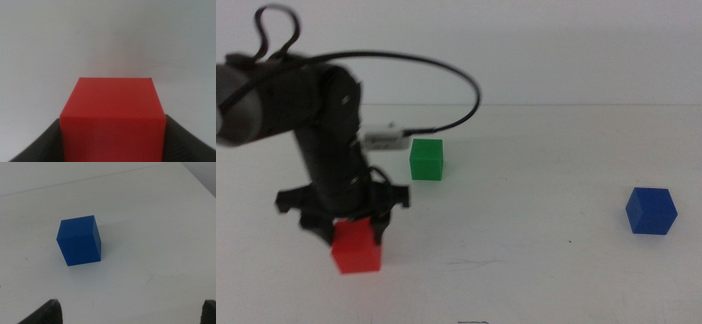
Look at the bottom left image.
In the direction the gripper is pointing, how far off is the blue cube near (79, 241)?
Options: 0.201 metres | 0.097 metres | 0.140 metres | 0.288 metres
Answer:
0.201 metres
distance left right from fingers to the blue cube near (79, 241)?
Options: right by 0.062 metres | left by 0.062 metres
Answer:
left by 0.062 metres
